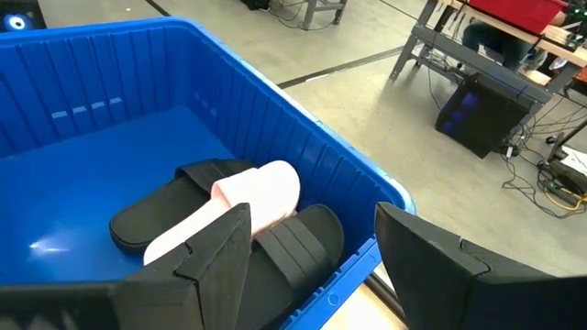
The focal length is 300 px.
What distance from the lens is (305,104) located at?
8.177 feet

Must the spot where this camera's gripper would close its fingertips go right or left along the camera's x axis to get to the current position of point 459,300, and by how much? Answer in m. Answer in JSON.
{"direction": "right", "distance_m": 0.026}

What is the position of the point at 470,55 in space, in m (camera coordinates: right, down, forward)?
(1.502, -0.915, 2.506)

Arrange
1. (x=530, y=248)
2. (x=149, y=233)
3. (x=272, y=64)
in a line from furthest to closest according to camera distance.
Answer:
(x=272, y=64), (x=530, y=248), (x=149, y=233)

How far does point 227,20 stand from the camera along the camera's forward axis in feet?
10.893

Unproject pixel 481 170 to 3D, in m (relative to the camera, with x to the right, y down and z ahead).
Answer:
(1.503, 0.055, 2.379)

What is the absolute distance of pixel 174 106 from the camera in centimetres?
69.3

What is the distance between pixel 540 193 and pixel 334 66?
2.106 m

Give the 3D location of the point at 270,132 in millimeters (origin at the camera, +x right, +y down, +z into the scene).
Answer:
(-39, -55, 520)

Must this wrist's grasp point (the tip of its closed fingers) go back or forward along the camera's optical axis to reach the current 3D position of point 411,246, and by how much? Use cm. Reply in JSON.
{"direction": "back", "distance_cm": 2.6}

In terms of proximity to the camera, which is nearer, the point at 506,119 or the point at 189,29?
the point at 189,29

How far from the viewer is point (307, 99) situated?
2.555m

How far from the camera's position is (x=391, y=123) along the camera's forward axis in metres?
2.572

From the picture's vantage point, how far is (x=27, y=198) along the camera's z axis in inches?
18.68

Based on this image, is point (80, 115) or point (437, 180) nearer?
point (80, 115)

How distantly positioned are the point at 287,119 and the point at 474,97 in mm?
2392

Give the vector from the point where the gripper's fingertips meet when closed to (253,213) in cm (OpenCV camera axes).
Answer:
(-6.3, 4.8, 29.7)

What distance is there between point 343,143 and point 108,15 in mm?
3260

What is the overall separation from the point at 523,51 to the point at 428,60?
77.3cm

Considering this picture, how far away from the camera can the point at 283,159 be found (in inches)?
20.31

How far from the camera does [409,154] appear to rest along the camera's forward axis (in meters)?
2.312

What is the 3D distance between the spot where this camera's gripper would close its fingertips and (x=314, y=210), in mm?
336

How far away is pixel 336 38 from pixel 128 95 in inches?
134.37

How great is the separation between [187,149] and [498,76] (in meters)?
2.659

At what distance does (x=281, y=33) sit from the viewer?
337.8 centimetres

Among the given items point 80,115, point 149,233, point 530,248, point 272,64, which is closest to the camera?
point 149,233
